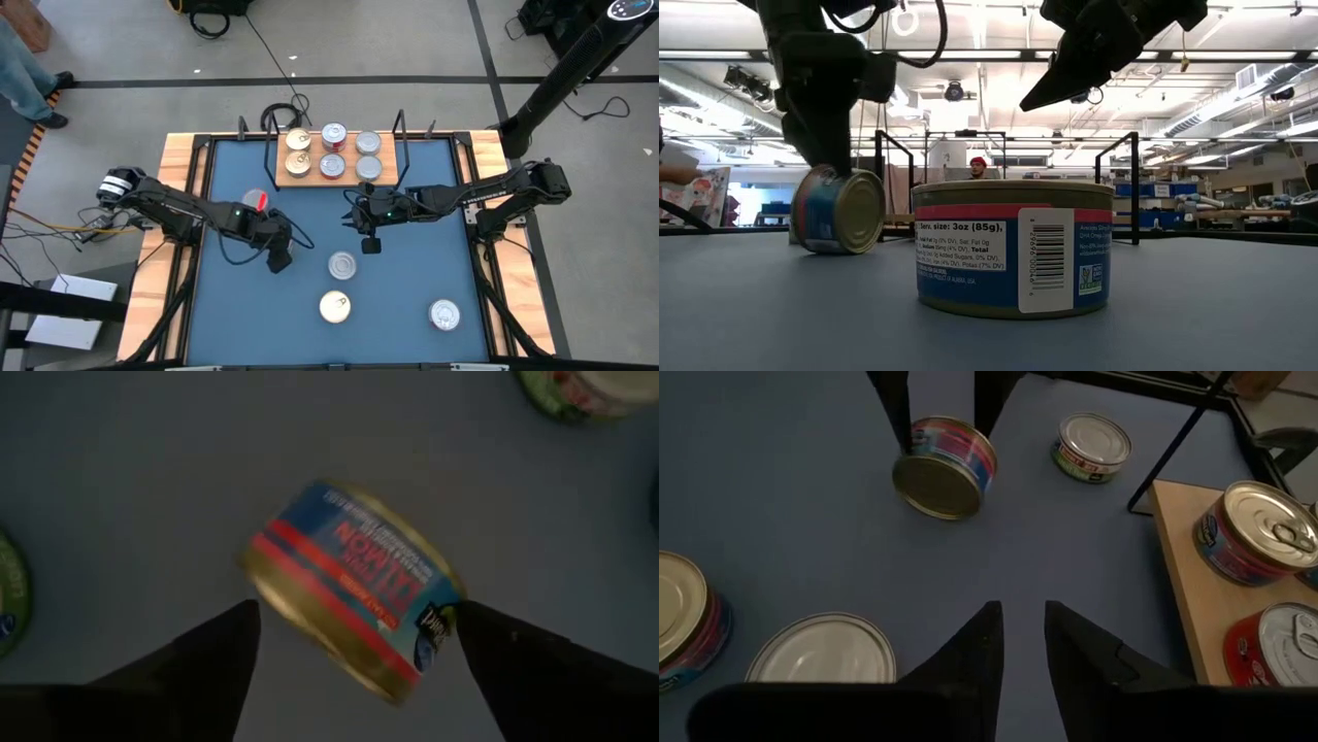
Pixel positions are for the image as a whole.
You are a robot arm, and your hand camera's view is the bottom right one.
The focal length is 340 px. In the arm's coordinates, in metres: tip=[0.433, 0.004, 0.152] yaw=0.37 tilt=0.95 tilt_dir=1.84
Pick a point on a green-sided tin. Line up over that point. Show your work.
Green-sided tin: at (1093, 442)
Going straight down, the gripper lands at: (971, 706)
Offset right in the image ≈ 0.121 m
Offset up in the image ≈ 0.267 m
Image right, in the arm's axes = (cos(yaw), sin(yaw)) = (cos(0.37), sin(0.37)) = (0.932, 0.362)
Image up, in the arm's axes = (-sin(yaw), cos(yaw)) = (-0.362, 0.932)
Move = offset right · image right + offset up · image up = 0.121 · (0.932, 0.362) + 0.267 · (-0.362, 0.932) = (0.016, 0.293) m
Target = tip + move = (0.433, 0.004) + (0.016, 0.293) = (0.449, 0.297) m
Distance to move = √(0.016² + 0.293²) = 0.293 m
Lined up before moving (within 0.02 m)? 0.293 ≥ 0.02, so no
